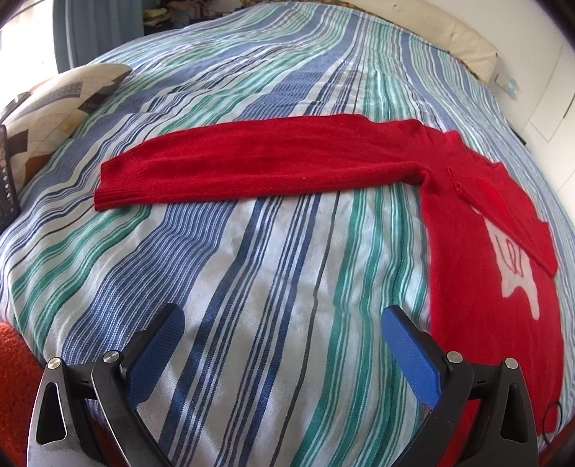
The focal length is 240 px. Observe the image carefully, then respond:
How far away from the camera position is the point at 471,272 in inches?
6.65

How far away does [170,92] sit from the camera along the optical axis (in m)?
0.267

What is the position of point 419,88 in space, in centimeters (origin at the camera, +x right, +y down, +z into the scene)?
(45.3, -49.9, 59.7)

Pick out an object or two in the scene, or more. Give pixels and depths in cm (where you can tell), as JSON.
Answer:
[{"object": "patterned pillow", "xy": [51, 111]}, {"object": "striped bedspread", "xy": [246, 291], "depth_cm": 13.6}]

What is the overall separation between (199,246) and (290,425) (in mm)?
125

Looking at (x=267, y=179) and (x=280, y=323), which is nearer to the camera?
(x=280, y=323)

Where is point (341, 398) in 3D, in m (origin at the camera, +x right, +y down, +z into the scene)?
(0.031, 0.092, 0.105)

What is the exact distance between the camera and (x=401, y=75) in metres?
0.660

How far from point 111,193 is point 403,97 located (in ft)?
1.791

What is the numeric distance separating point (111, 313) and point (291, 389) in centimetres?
10.7

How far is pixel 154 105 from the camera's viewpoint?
242mm

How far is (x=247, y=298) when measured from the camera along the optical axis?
0.439ft

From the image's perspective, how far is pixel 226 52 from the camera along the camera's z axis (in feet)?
1.344

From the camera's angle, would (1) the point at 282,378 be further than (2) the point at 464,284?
No

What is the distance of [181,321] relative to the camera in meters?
0.099

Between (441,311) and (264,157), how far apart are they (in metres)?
0.193

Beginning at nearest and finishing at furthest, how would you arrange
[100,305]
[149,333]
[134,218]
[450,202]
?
[149,333], [100,305], [134,218], [450,202]

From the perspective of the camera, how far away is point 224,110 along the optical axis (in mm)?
246
